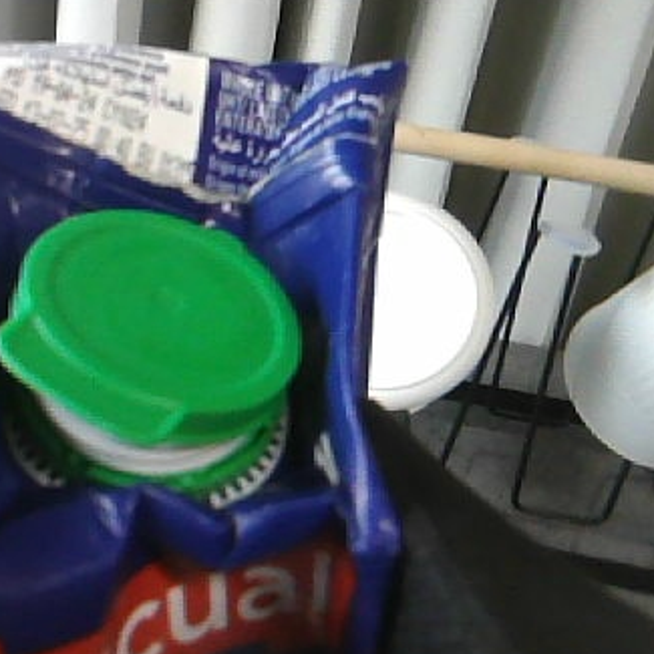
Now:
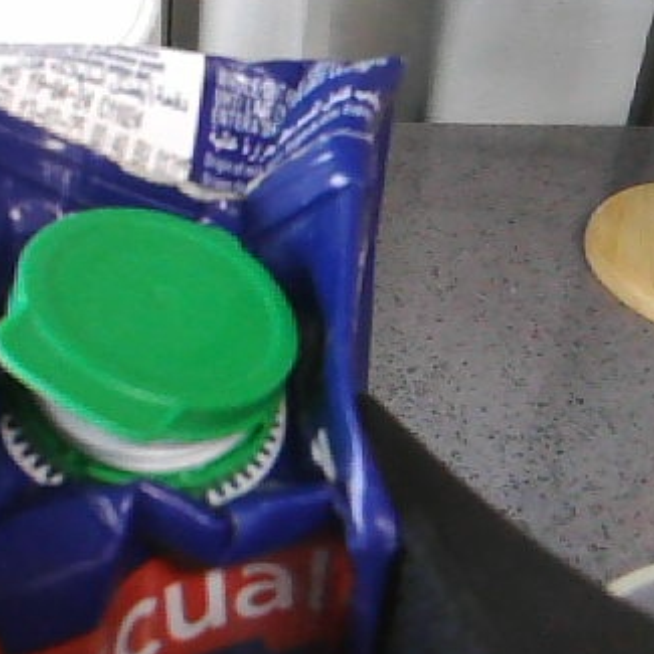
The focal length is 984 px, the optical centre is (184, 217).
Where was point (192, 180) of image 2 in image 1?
moved
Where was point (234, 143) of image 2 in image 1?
moved
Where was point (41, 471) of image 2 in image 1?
moved
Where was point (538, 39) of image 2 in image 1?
out of view
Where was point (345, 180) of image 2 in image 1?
moved
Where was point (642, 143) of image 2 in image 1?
out of view
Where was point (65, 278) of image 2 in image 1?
moved
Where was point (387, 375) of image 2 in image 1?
out of view
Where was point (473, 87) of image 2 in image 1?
out of view
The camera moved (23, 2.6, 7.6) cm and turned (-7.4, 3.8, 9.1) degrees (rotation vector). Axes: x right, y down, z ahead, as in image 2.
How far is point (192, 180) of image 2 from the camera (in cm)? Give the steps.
In image 1: it moved, so can't triangulate
Depth ≈ 11.5 cm
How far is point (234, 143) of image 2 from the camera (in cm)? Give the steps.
In image 1: it moved, so can't triangulate
Depth ≈ 11.5 cm
